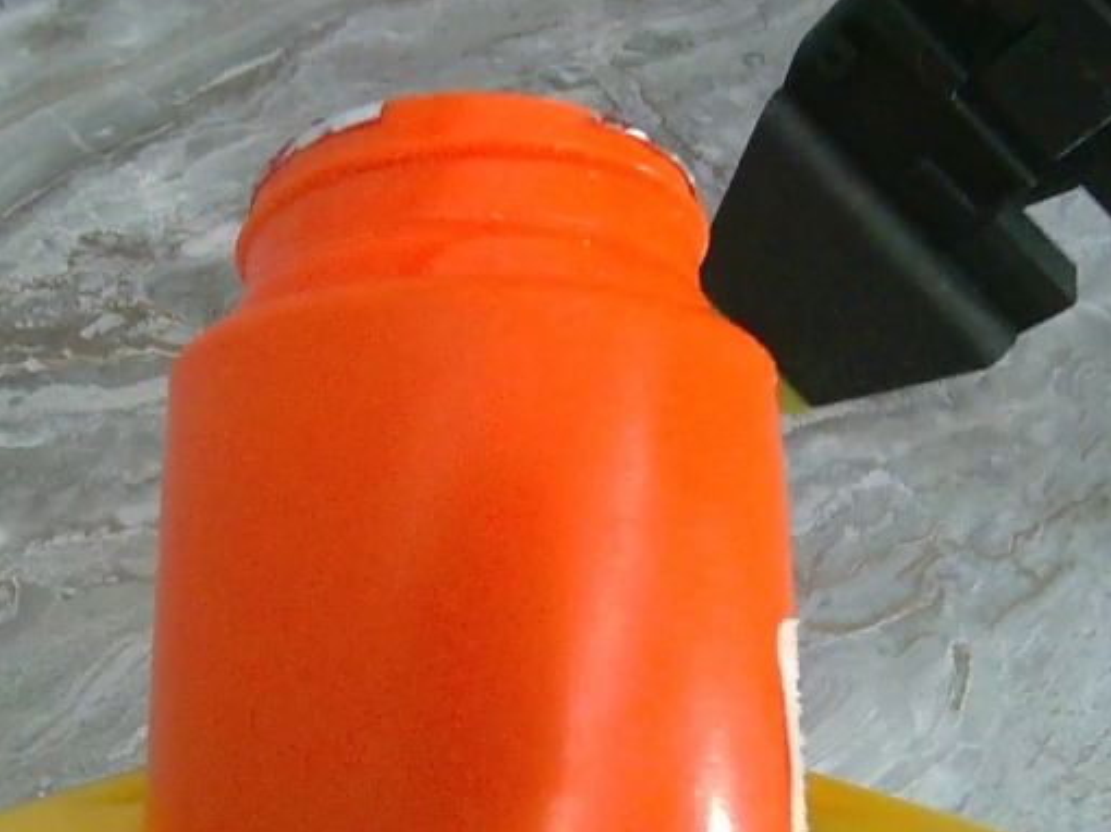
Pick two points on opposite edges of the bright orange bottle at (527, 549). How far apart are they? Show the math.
Actual size ≈ 4.9 cm
Opposite edges: (160, 549), (789, 549)
Size in pixels = 789 − 160 = 629 px
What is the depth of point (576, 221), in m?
0.06
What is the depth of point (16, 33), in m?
0.41
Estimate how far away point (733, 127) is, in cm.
41.5
